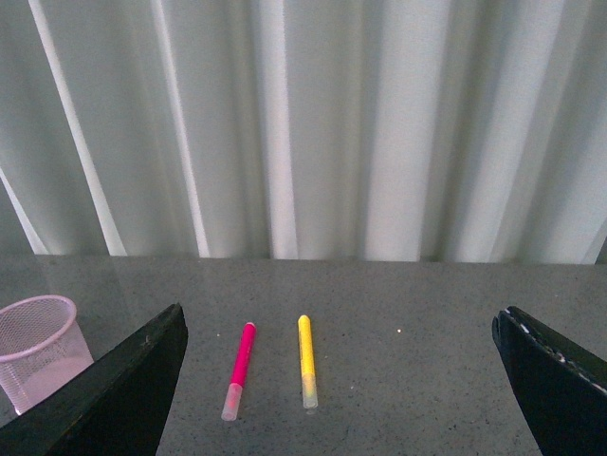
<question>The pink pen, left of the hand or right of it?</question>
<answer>Left</answer>
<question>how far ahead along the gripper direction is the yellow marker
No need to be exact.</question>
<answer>244 mm</answer>
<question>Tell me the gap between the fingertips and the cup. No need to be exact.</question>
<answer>349 mm</answer>
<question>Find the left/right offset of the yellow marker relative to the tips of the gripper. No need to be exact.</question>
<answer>Left: 6 mm</answer>
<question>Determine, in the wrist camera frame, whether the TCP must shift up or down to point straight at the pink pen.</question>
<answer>Down</answer>
